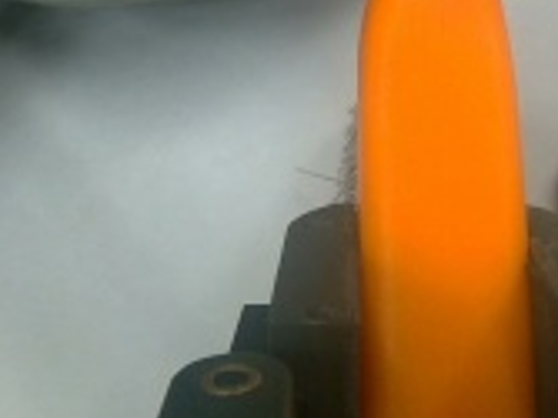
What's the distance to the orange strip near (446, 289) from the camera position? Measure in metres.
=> Looks like 0.078 metres.
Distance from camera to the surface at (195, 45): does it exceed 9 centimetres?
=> yes
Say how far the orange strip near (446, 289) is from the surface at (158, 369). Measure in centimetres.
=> Close to 10.6 centimetres.
